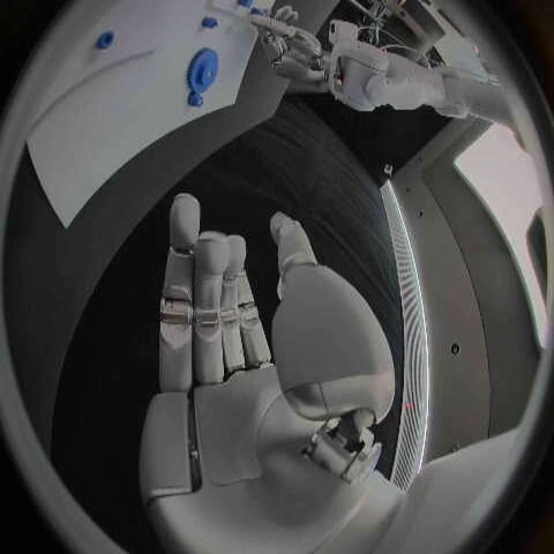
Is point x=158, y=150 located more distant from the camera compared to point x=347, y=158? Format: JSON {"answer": false}
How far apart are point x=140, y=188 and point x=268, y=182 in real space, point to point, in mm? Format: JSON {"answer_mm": 815}
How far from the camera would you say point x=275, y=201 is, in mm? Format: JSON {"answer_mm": 877}
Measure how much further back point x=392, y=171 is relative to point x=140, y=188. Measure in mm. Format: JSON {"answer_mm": 1981}
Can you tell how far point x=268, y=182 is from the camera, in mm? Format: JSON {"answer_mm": 901}
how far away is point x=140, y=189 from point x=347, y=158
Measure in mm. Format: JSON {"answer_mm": 2519}
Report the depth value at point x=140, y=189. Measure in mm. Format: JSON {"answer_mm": 193}
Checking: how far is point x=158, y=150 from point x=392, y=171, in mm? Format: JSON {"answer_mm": 3487}
